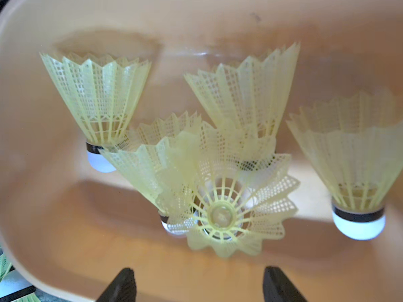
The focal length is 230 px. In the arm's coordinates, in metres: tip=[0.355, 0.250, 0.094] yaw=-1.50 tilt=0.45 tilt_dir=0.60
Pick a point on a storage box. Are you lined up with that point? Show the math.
Storage box: at (228, 1)
Spot straight below the gripper: (215, 240)
Error right in the picture ≈ 0.007 m
Error up in the picture ≈ 0.118 m
Picture right, in the arm's axes = (cos(yaw), sin(yaw)) = (cos(-1.50), sin(-1.50)) = (0.071, -0.997)
Picture up, in the arm's axes = (-sin(yaw), cos(yaw)) = (0.997, 0.071)
Move = error right × picture right + error up × picture up = 0.007 × (0.071, -0.997) + 0.118 × (0.997, 0.071) = (0.118, 0.001) m
Target = tip + move = (0.355, 0.250) + (0.118, 0.001) = (0.473, 0.251) m
Length of the move = √(0.118² + 0.001²) = 0.118 m
Lined up (within 0.02 m)? 0.118 ≥ 0.02, so no
